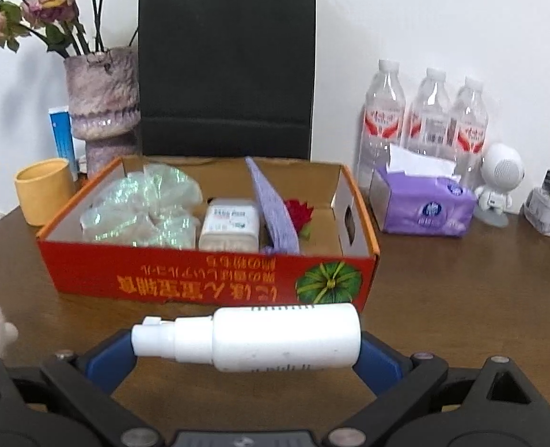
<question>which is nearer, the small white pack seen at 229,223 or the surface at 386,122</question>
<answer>small white pack seen at 229,223</answer>
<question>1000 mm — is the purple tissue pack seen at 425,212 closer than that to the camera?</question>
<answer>yes</answer>
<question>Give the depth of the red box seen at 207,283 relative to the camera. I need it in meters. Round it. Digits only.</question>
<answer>0.31</answer>
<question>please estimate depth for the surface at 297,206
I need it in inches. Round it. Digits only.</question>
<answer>17</answer>
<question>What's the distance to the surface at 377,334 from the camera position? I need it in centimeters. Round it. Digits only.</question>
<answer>31</answer>
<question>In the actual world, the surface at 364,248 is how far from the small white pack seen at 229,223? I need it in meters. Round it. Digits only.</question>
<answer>0.15</answer>
